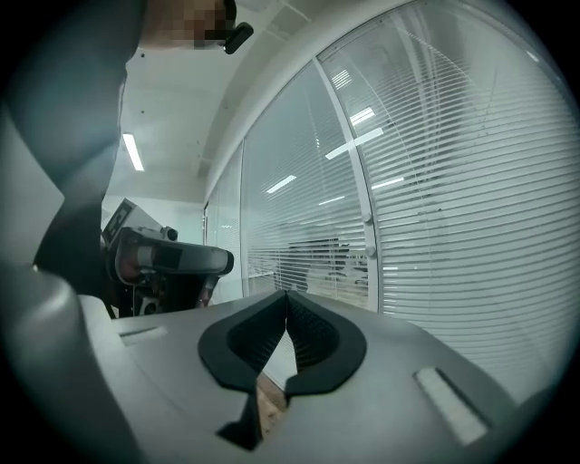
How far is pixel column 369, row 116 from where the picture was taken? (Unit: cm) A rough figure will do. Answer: Pixel column 369, row 116 sits about 32cm away.
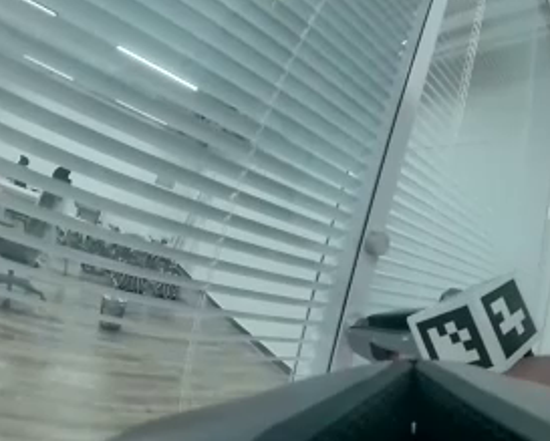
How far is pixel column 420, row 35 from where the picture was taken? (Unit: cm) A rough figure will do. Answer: Pixel column 420, row 35 sits about 31cm away.
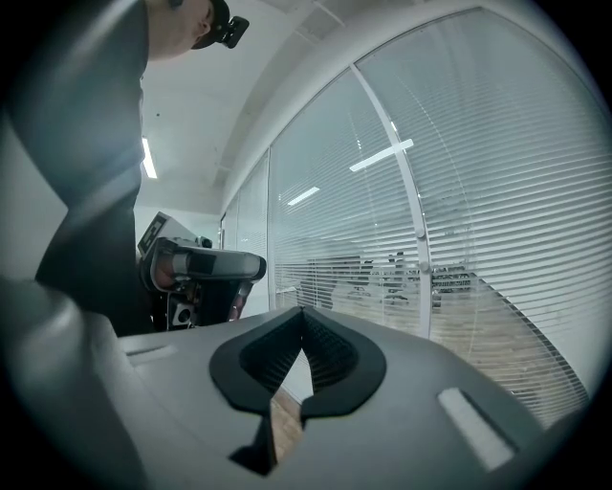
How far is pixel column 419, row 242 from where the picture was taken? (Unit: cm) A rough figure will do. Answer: Pixel column 419, row 242 sits about 32cm away.
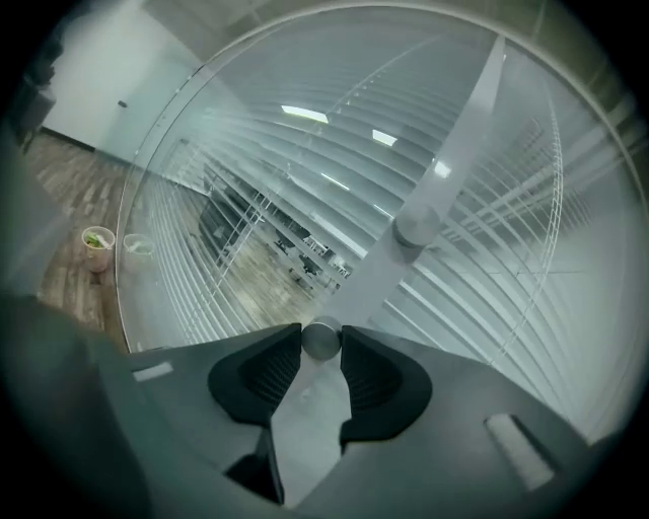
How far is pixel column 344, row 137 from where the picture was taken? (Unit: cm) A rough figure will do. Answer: Pixel column 344, row 137 sits about 16cm away.
